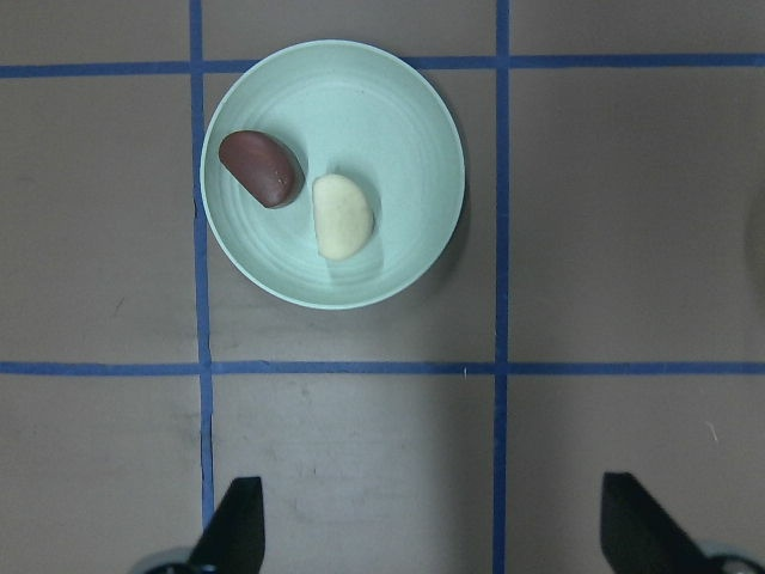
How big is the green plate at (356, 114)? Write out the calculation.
Actual size ~ 20.0 cm
Edges: (238, 80), (426, 268)
Apparent size = sqrt((426 - 238)**2 + (268 - 80)**2) = 266 px
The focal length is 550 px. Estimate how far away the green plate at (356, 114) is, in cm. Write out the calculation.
Depth = focal length * actual size / apparent size = 550 * 20.0 / 266 = 41.4 cm
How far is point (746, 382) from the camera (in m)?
0.44
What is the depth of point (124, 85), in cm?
44.4
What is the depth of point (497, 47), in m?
0.43
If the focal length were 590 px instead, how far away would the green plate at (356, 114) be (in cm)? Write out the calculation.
Depth = focal length * actual size / apparent size = 590 * 20.0 / 266 = 44.4 cm
